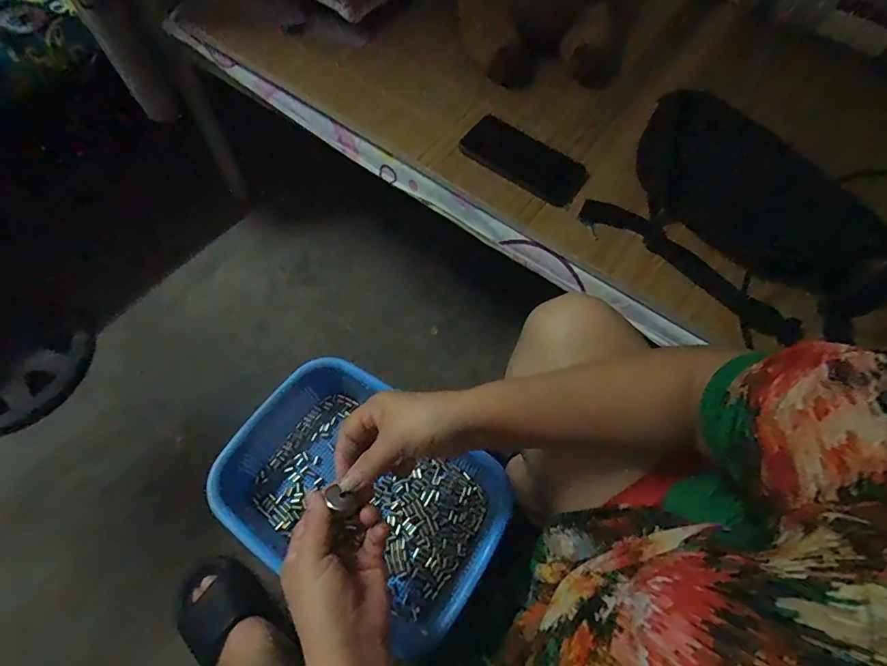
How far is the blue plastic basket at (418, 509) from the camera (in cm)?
49.9
